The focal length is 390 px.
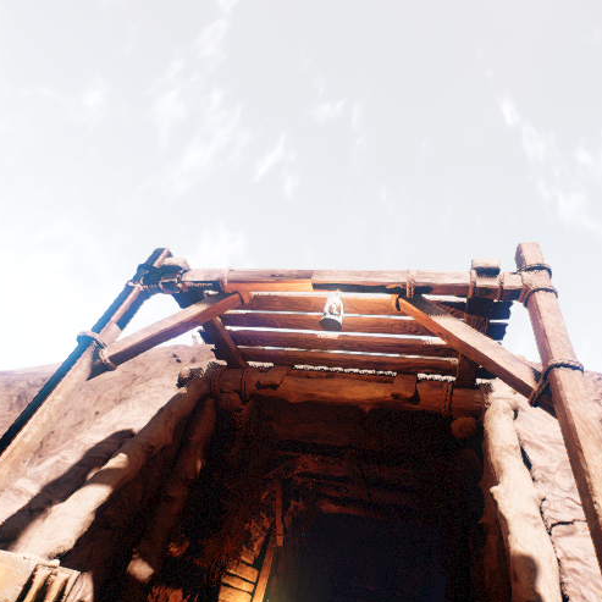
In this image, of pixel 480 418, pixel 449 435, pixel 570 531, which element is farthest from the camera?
pixel 449 435

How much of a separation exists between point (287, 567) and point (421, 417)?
27.9ft

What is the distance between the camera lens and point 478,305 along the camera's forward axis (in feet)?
14.3

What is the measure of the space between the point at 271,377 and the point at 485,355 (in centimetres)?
361

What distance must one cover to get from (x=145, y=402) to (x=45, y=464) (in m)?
1.65

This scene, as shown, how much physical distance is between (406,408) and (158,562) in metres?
4.06

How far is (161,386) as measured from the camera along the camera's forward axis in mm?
6944

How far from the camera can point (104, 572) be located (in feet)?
16.1

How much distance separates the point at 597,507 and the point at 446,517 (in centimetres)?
636

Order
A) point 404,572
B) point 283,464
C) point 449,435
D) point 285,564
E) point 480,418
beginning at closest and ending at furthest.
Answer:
1. point 480,418
2. point 449,435
3. point 283,464
4. point 285,564
5. point 404,572

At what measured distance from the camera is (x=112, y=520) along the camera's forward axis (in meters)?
5.04

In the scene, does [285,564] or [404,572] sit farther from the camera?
[404,572]

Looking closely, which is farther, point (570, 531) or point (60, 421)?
point (60, 421)

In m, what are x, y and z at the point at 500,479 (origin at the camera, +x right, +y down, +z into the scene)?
(2.27, 2.04, 4.09)

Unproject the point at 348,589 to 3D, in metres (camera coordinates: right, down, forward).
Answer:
(1.99, 12.04, 15.18)

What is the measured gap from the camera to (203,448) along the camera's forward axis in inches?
252

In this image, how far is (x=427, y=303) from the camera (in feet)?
13.6

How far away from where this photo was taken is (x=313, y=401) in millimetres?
6133

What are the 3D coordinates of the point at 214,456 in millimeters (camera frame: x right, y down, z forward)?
(-1518, 2797, 6913)

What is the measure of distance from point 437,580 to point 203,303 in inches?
609

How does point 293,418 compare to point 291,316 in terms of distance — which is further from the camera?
point 293,418

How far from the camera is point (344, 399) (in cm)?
595

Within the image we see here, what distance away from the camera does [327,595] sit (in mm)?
15280
